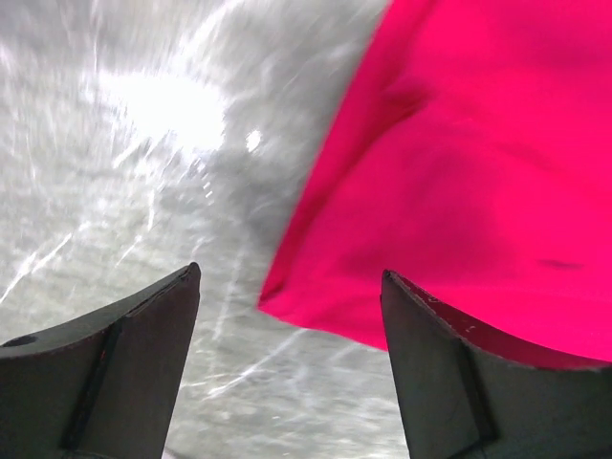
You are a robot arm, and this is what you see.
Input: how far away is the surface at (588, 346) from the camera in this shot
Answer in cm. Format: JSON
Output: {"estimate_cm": 21.5}
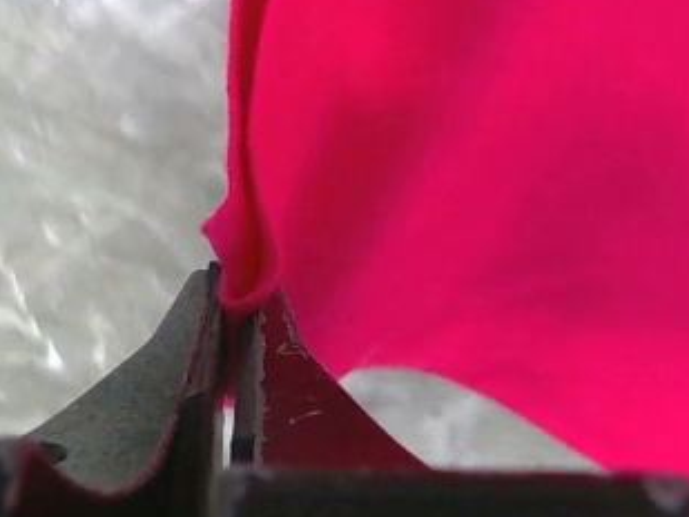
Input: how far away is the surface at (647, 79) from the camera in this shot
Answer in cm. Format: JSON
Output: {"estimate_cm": 16.7}
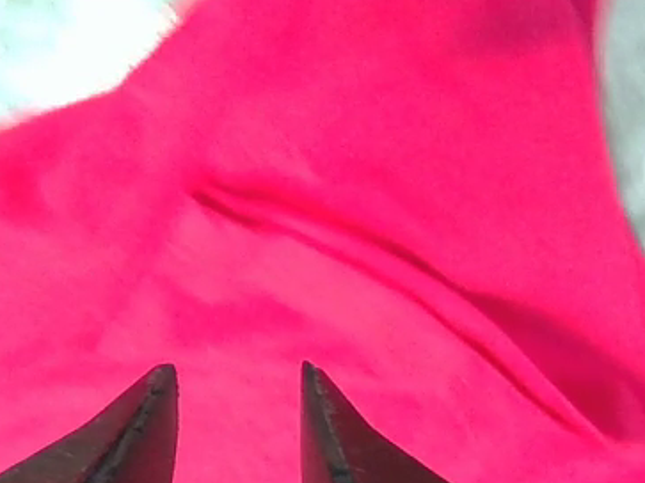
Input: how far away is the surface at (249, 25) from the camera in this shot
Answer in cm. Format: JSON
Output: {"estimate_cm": 22.1}
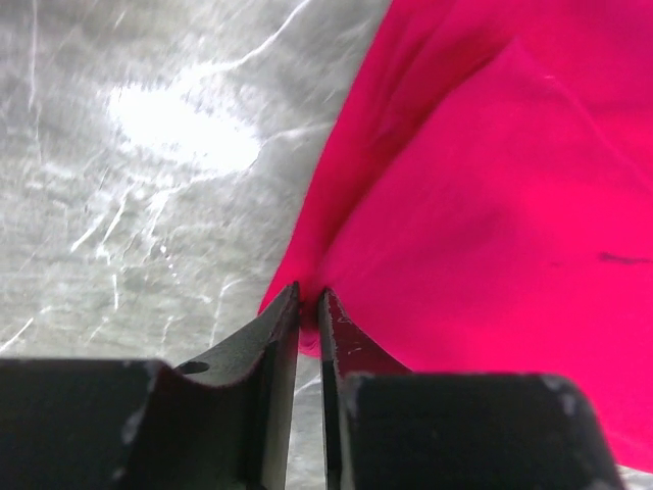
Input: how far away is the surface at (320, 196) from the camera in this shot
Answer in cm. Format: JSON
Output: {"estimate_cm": 16.0}
